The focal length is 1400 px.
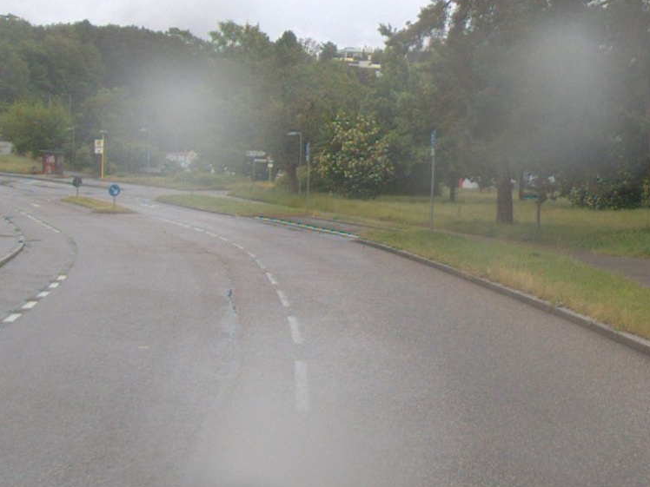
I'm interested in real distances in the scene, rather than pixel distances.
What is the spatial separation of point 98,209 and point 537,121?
40620 millimetres

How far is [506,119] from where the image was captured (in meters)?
44.3

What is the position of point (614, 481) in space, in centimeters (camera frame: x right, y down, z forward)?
(158, 124, 761)

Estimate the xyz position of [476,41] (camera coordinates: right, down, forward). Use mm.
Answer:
(5319, -6754, 48663)

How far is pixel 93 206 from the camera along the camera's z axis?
7693 cm

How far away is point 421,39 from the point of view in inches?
1982

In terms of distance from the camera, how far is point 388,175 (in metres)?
78.4

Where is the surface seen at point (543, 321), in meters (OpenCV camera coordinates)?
(2.58, 0.88, 16.47)

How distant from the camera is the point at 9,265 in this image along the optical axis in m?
30.5

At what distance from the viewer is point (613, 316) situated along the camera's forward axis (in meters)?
15.6

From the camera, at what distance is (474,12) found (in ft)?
162

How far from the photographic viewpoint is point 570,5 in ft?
135

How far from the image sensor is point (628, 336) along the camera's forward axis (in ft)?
47.3

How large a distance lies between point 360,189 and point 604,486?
232 feet
